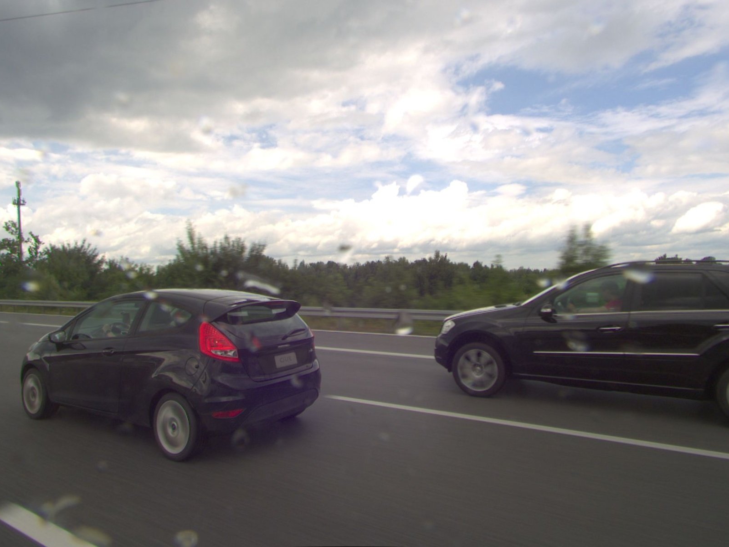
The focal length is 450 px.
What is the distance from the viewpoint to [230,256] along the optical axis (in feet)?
90.4

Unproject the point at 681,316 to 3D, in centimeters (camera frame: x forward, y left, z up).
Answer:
(512, -352, -46)

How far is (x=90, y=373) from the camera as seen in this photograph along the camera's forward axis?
176 inches

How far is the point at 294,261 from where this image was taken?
91.7 feet

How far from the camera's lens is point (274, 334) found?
11.2 feet

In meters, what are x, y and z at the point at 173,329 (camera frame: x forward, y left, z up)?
(4.32, 1.89, -0.53)

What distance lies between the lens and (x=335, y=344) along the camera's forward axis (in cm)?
330

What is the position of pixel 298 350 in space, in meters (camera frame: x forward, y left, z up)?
(3.29, 0.49, -0.55)

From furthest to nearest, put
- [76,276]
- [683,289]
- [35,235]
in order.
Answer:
[35,235] → [76,276] → [683,289]

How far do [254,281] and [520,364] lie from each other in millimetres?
22802

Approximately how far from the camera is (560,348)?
5782mm

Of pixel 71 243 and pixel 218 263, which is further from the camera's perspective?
pixel 71 243

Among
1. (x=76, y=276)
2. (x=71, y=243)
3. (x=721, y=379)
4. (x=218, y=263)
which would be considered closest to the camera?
(x=721, y=379)

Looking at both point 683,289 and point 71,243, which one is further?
point 71,243

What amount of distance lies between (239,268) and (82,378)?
22308mm

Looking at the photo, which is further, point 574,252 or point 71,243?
point 71,243

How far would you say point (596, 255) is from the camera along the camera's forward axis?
57.0 ft

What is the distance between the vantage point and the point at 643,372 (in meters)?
5.19

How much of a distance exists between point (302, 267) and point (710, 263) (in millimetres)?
25194

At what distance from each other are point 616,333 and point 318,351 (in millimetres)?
3916

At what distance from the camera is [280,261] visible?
26.7m

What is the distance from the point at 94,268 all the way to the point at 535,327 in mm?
40792

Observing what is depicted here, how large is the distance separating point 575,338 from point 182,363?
4498 millimetres
